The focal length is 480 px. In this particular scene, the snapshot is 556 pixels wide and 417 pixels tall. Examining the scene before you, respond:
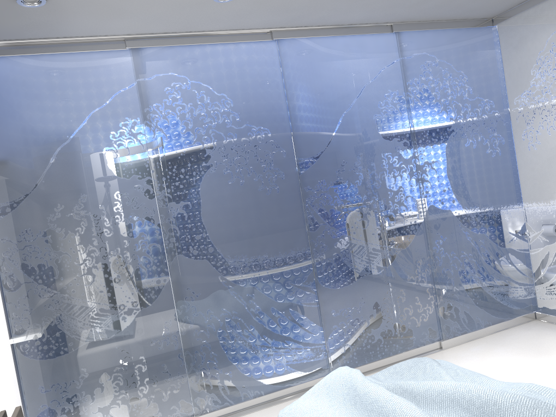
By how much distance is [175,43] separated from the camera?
3410mm

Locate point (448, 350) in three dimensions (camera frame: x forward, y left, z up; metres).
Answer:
(4.04, -1.42, -1.19)

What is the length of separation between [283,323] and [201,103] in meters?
1.73

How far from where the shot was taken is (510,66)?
4222mm

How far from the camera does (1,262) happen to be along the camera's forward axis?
3.04 metres

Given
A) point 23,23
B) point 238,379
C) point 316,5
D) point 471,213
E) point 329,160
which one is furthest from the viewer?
point 471,213

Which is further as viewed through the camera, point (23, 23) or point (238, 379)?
point (238, 379)

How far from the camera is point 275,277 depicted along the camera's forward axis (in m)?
3.63

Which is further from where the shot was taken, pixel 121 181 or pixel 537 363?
pixel 537 363

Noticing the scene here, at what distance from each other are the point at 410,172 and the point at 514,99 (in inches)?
46.8

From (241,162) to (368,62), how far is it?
1.35 meters

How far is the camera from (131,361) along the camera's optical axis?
3296 millimetres

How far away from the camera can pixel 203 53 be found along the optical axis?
3.48 m

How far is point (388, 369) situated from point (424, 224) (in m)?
1.69

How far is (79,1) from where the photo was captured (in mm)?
2644

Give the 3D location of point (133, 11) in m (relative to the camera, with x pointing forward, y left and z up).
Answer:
(2.90, 0.86, 1.18)

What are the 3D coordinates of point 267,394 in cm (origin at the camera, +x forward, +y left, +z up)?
(359, 8, -138)

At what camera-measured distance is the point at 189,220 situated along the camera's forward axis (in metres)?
3.42

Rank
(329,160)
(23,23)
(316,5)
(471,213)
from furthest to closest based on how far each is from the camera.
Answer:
(471,213) → (329,160) → (316,5) → (23,23)

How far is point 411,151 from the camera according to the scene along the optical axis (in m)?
4.03

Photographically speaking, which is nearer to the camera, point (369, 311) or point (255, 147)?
point (255, 147)

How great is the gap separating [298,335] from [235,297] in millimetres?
584

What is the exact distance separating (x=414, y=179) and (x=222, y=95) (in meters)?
1.73
